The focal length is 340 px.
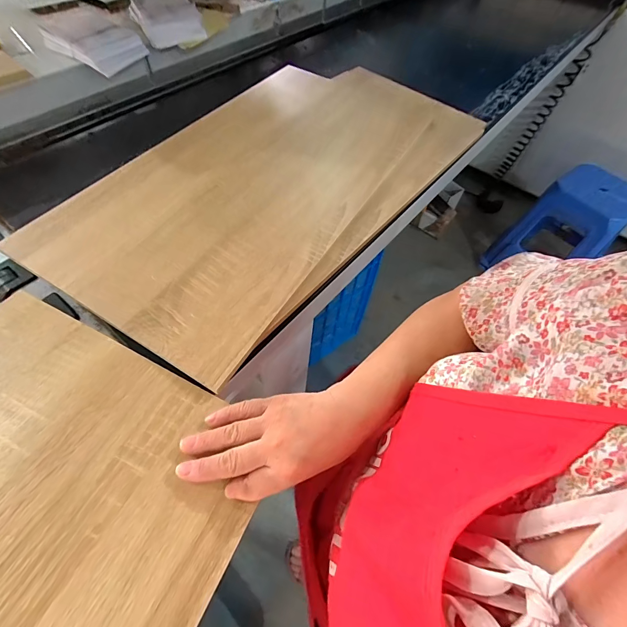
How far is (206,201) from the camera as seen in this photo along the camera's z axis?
48.5 cm

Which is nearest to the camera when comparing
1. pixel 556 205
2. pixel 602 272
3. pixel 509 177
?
pixel 602 272

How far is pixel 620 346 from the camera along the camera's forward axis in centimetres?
17.8

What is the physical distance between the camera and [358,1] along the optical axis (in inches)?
40.98

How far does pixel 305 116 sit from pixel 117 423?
598mm

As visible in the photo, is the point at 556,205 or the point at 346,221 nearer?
the point at 346,221

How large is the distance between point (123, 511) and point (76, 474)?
2.08 inches

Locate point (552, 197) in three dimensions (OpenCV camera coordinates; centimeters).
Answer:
(97.6, -47.4, 137.5)

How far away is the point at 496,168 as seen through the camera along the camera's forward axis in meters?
2.13

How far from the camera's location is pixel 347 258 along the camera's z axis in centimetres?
46.5

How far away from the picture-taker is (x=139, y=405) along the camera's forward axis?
1.076 ft

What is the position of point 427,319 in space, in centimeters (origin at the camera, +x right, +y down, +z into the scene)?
(12.2, 0.6, 36.1)

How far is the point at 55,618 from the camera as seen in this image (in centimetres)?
23.9

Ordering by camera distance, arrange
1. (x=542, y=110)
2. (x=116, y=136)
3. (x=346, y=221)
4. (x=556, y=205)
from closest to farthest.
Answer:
1. (x=346, y=221)
2. (x=116, y=136)
3. (x=556, y=205)
4. (x=542, y=110)

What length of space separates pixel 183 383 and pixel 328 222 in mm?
285

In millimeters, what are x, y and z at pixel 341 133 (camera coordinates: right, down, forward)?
(51, -325, 602)

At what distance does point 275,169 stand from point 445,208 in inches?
60.21

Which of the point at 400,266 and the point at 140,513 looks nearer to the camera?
the point at 140,513

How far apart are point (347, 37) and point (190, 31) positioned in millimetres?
541

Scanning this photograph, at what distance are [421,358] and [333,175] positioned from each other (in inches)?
13.44

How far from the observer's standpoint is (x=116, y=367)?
0.34 meters

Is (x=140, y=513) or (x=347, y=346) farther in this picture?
(x=347, y=346)

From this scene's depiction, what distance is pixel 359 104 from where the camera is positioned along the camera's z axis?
0.67 metres
